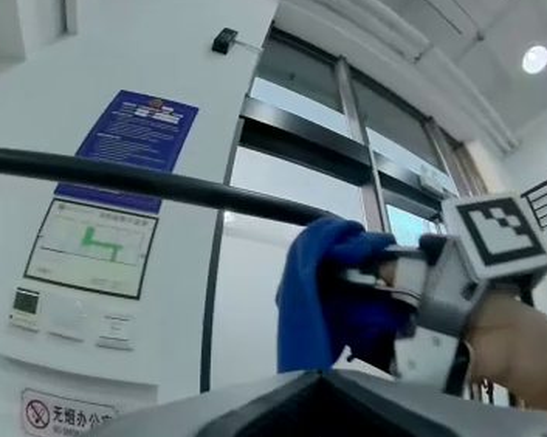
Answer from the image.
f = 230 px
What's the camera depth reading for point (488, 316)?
Roughly 9.6 centimetres.
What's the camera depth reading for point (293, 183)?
Roughly 131.6 centimetres.
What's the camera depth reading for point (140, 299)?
Roughly 48.0 centimetres.
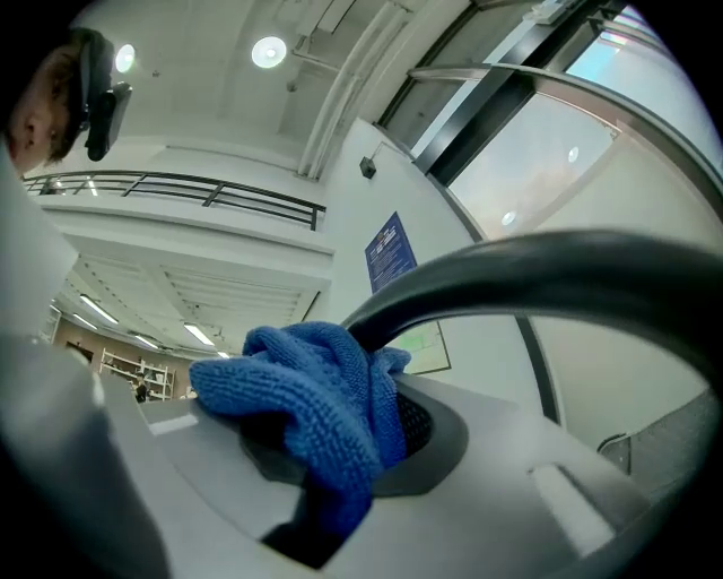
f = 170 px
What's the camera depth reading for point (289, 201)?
Roughly 195.6 centimetres.
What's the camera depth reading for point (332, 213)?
Roughly 177.3 centimetres.
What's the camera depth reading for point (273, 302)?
Roughly 214.3 centimetres.
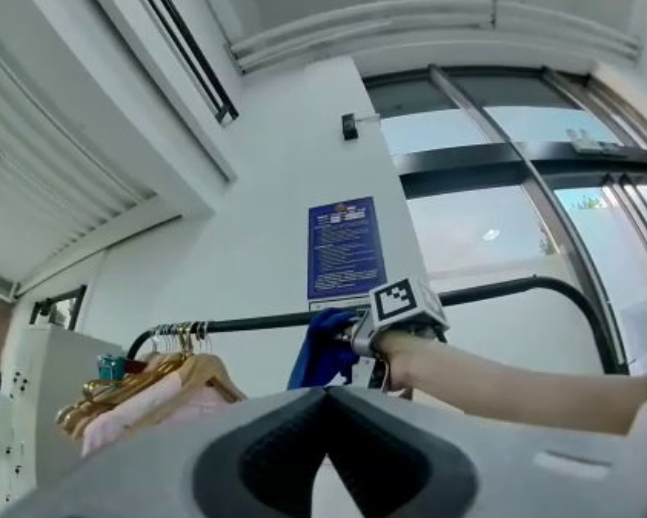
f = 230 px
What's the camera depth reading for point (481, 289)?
Roughly 33.0 centimetres.
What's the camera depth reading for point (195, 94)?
Roughly 104.3 centimetres.
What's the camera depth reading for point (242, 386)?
Roughly 74.2 centimetres.
